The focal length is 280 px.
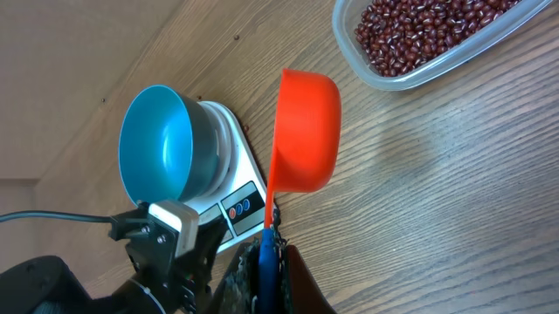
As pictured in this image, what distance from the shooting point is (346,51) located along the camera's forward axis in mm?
255

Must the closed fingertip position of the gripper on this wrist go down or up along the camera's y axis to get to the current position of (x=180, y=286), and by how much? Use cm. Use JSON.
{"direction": "down", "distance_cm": 8.8}

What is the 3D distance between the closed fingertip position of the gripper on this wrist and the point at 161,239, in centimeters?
18.3

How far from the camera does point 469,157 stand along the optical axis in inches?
10.25

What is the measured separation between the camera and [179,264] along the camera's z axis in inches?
10.48

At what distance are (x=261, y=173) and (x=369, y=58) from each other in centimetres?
20.1

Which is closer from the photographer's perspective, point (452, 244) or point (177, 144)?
point (452, 244)

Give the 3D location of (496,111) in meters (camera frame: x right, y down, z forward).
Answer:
(0.195, -0.040, 0.250)

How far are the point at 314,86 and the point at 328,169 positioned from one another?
0.04m

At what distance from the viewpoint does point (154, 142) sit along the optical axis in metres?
0.44

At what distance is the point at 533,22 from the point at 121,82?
2.235 feet

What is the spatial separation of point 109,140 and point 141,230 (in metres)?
0.48

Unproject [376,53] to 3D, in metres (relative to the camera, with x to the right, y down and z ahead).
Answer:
(0.095, -0.098, 0.270)

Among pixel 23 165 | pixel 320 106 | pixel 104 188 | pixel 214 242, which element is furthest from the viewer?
pixel 23 165

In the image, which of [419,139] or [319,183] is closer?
[319,183]

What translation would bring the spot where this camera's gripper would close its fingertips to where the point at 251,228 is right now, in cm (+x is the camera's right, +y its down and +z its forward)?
(-3.4, 6.2, 28.6)

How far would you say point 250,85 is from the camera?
1.354 ft

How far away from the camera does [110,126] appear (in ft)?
2.11

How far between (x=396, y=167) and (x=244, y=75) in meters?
0.25

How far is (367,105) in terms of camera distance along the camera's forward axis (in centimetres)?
31.6

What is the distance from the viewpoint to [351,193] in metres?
0.32

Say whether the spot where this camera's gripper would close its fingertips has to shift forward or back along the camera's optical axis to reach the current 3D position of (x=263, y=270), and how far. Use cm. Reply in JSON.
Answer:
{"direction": "back", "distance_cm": 2.1}

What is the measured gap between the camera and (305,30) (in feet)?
1.20

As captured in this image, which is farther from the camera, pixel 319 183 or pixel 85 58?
pixel 85 58

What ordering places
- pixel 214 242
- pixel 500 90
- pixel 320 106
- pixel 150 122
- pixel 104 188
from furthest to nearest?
pixel 104 188 > pixel 150 122 > pixel 214 242 > pixel 500 90 > pixel 320 106

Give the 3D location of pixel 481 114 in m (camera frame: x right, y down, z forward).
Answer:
(0.186, -0.037, 0.256)

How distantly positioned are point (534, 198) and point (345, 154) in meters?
0.17
